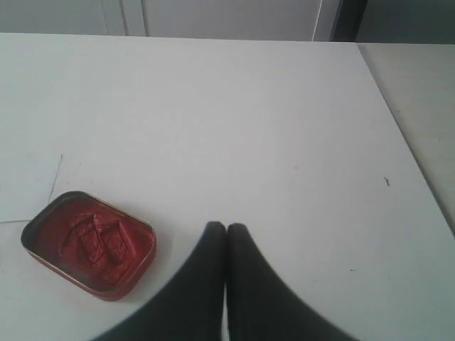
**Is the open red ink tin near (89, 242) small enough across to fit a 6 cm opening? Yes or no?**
No

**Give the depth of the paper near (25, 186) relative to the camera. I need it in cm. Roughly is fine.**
44 cm

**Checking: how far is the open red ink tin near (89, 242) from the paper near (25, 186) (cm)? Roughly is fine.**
14 cm

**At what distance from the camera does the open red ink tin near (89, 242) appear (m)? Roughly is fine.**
0.37 m

